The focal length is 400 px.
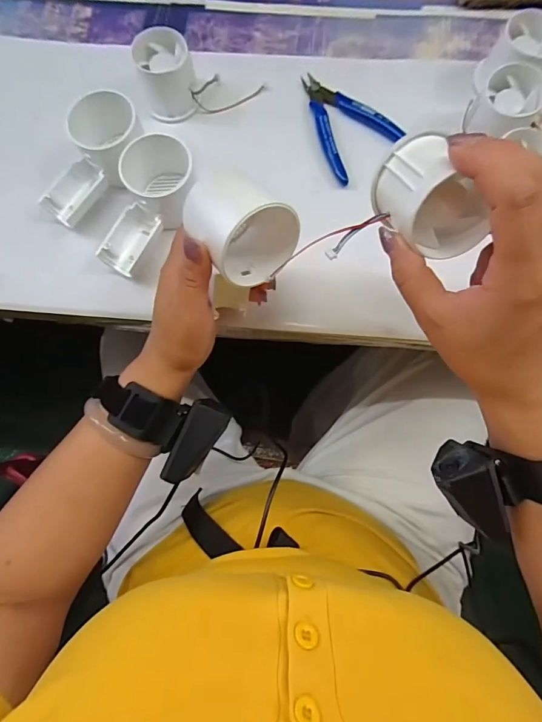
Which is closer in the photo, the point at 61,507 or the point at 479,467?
the point at 479,467

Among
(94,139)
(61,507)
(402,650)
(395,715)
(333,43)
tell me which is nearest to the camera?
(395,715)

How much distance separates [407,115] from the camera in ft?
1.264

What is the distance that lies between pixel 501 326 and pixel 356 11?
0.416 meters

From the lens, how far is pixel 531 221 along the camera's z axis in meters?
0.174

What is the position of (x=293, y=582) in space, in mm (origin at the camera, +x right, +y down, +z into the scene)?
(13, 127, 229)

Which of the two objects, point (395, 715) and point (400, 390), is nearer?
point (395, 715)

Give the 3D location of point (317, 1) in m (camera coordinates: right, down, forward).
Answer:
(0.049, -0.384, 0.426)

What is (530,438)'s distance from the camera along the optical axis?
231mm

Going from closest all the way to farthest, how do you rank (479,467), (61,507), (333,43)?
(479,467) < (61,507) < (333,43)

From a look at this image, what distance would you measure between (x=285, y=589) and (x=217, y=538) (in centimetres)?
14.1

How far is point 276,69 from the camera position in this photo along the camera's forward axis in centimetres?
40.3

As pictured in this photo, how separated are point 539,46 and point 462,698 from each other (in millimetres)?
493

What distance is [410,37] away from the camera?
41.1 cm

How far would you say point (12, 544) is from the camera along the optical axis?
274 mm

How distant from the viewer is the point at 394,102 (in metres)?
0.390

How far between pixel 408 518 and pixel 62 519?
1.063 feet

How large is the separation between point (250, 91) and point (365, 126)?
12.2 centimetres

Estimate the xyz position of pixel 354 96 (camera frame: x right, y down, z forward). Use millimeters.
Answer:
(82, -260, 392)

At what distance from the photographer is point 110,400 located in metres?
0.302

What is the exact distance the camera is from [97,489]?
319 mm

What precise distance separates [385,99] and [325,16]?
0.410 ft

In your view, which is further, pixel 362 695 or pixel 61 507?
pixel 61 507
